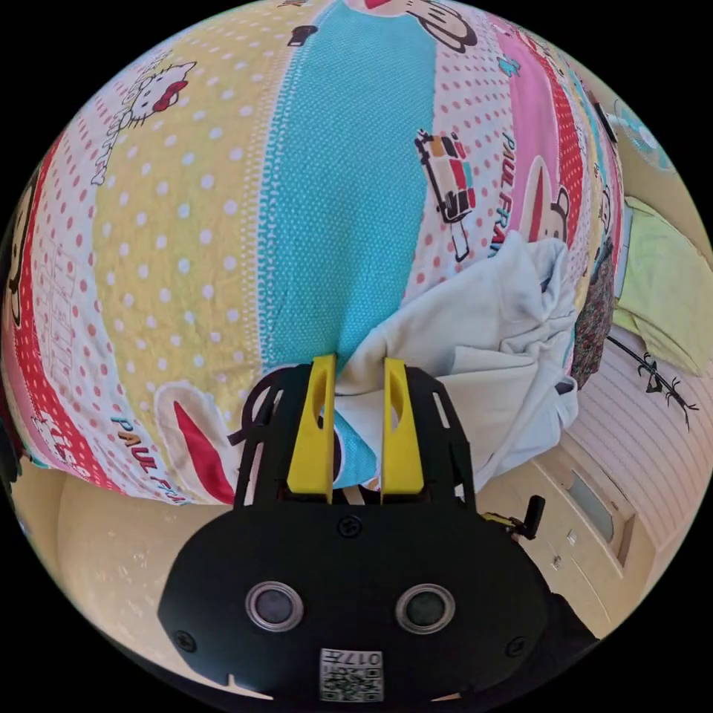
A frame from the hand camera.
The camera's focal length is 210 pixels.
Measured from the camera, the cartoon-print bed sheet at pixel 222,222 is 6 cm away.
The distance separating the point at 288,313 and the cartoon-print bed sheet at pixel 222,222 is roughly 5 cm.
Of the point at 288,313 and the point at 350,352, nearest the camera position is the point at 288,313.
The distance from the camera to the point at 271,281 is 8 cm.
